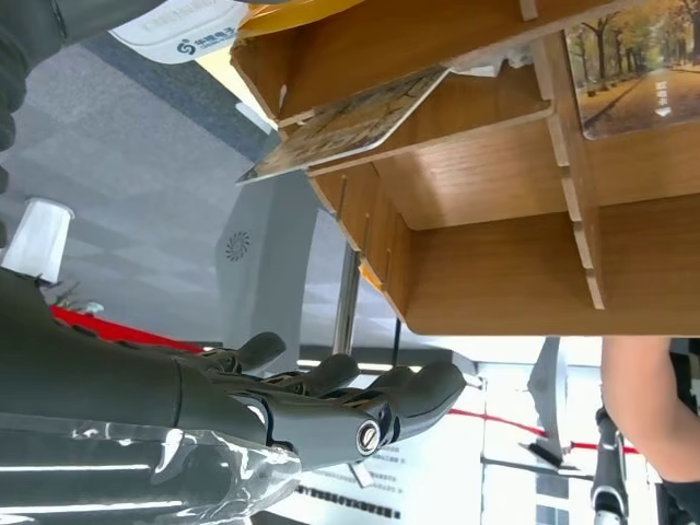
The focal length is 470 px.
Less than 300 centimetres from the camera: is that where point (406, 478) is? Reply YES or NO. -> NO
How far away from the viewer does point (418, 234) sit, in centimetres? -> 28.7 centimetres
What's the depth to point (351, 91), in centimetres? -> 17.5 centimetres
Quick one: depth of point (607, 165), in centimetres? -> 21.9 centimetres
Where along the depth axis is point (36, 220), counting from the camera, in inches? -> 99.9 inches
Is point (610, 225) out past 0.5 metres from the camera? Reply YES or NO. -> NO
